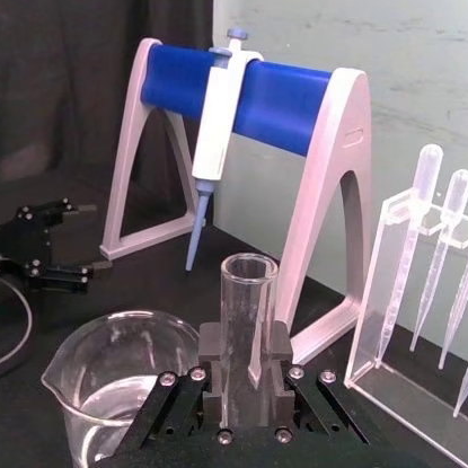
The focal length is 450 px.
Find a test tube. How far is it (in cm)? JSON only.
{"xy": [248, 273], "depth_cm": 14.7}
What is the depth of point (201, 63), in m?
0.459
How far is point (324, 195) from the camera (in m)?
0.352
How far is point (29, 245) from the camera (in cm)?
40.6
